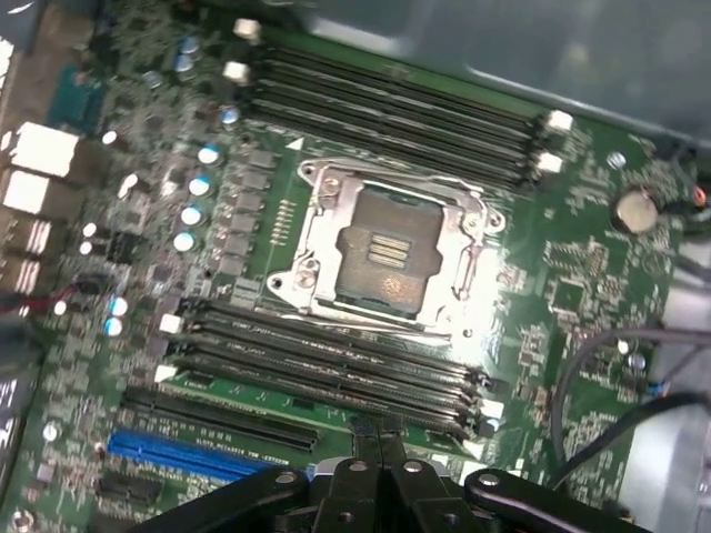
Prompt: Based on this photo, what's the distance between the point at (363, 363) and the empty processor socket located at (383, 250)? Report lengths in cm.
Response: I get 5.4 cm.

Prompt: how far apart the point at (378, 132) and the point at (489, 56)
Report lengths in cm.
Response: Roughly 5.9 cm in a straight line.

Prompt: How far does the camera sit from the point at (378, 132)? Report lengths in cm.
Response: Roughly 21.0 cm from the viewpoint.

